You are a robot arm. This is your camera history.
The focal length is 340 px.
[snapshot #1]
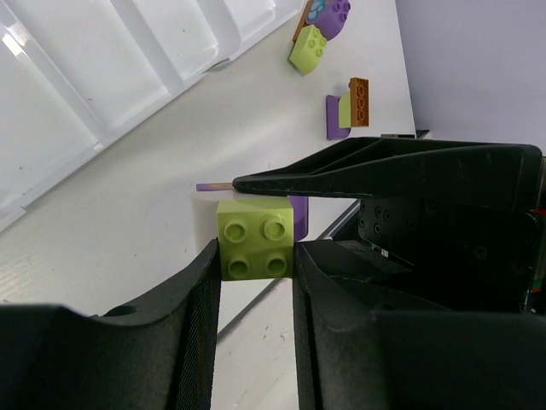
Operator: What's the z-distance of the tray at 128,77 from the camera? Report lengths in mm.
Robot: 284 mm
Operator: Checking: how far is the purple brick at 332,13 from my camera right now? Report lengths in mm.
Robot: 397 mm
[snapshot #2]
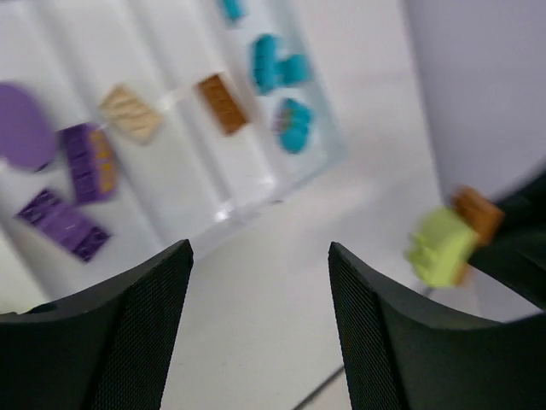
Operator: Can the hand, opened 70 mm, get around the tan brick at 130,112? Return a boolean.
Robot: true
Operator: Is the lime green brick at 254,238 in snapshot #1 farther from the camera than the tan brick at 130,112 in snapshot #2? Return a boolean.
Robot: false
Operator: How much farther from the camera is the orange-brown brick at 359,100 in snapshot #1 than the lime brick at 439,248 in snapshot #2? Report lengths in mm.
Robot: 221 mm
